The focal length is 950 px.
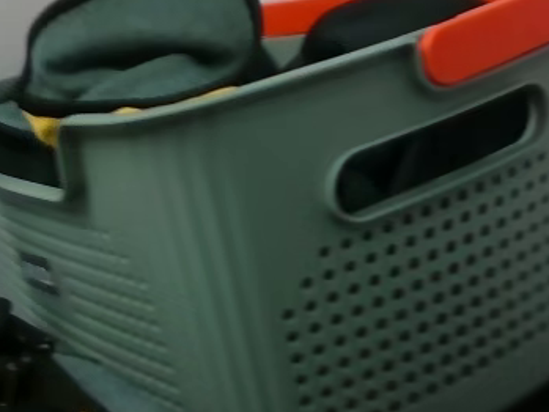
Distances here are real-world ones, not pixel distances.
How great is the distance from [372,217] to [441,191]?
0.038 meters

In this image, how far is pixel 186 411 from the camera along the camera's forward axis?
41.3 centimetres

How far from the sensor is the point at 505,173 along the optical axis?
0.430 m

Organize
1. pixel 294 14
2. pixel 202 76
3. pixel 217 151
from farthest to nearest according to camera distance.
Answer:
pixel 294 14
pixel 202 76
pixel 217 151

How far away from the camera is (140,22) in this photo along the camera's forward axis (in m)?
0.580

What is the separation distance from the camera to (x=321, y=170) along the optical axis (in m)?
0.371

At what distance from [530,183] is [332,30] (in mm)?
113

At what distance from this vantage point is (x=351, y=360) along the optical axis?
40.6 centimetres

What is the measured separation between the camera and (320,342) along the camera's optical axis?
15.53 inches

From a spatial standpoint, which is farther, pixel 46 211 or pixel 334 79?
pixel 46 211

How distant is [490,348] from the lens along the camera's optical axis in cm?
44.9

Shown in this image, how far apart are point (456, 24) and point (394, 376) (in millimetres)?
151

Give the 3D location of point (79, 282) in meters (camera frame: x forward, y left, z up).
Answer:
(0.449, 0.093, -0.036)

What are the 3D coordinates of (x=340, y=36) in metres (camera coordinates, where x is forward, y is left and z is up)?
(0.434, -0.029, 0.075)

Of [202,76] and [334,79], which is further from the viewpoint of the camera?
[202,76]

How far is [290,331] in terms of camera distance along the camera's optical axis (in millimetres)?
387

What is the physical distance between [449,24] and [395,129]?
1.74 inches

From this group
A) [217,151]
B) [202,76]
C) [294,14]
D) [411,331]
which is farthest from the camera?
[294,14]

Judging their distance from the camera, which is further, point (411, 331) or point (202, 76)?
point (202, 76)

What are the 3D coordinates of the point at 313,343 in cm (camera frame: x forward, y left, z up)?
(39.3, -1.6, -5.7)

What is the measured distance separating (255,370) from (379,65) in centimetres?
13.1

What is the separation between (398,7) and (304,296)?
141mm

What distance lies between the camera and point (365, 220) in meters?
0.387
